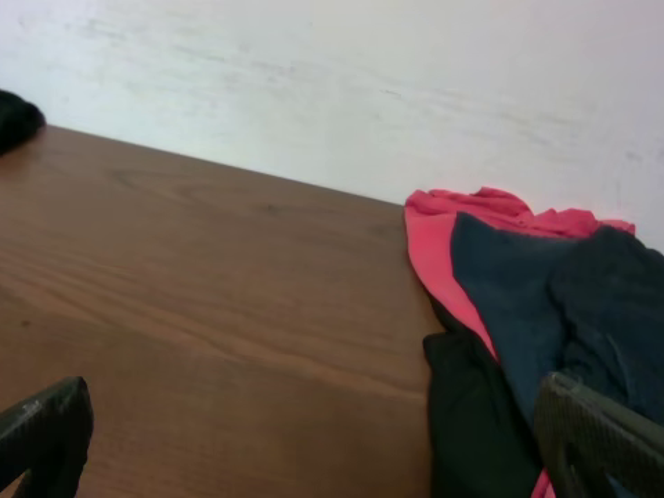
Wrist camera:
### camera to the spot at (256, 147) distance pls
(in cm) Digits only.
60.8

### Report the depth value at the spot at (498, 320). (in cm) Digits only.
37.2

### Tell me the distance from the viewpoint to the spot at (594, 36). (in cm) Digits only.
49.8

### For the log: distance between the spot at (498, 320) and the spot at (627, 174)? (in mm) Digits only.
330

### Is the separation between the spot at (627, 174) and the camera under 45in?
Yes.

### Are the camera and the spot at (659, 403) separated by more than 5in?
Yes.

